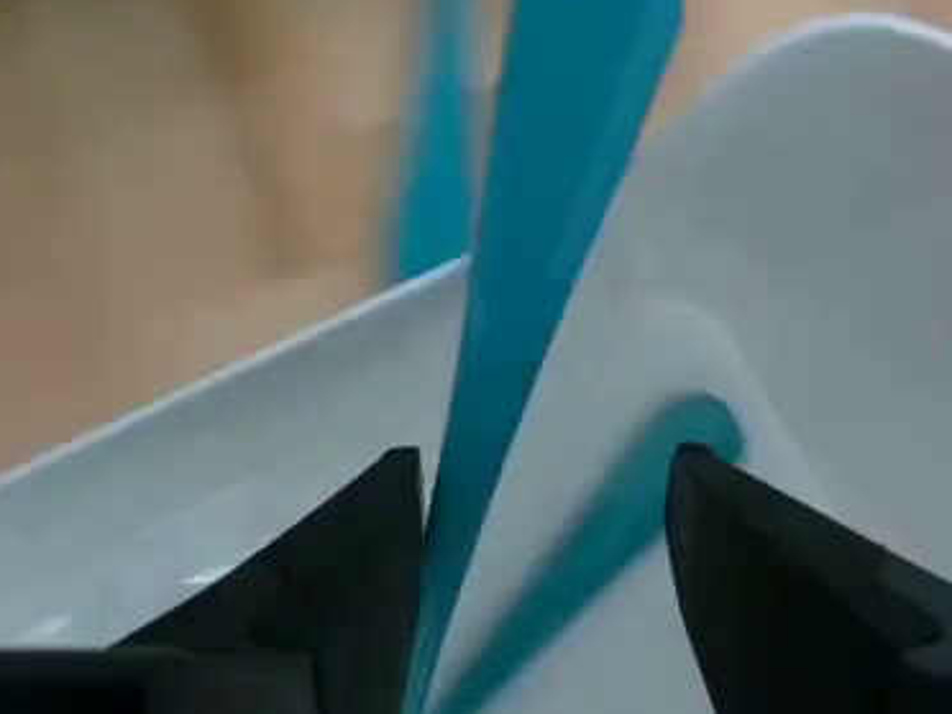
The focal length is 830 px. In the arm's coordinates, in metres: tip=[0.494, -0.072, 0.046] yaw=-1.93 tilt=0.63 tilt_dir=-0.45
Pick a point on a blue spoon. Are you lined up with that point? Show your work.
Blue spoon: at (615, 531)
Going straight down, the gripper lands at: (520, 499)
Error right in the picture ~ 0.018 m
Error up in the picture ~ -0.006 m
Picture right, in the arm's axes = (cos(yaw), sin(yaw)) = (cos(-1.93), sin(-1.93)) = (-0.352, -0.936)
Picture up, in the arm's axes = (-sin(yaw), cos(yaw)) = (0.936, -0.352)
Move = error right * picture right + error up * picture up = 0.018 * (-0.352, -0.936) + (-0.006) * (0.936, -0.352) = (-0.012, -0.015) m
Goal = tip + move = (0.494, -0.072) + (-0.012, -0.015) = (0.482, -0.087) m
Distance to move = sqrt((-0.012)**2 + (-0.015)**2) = 0.019 m
Lined up (within 0.02 m)? 0.019 < 0.02, so yes
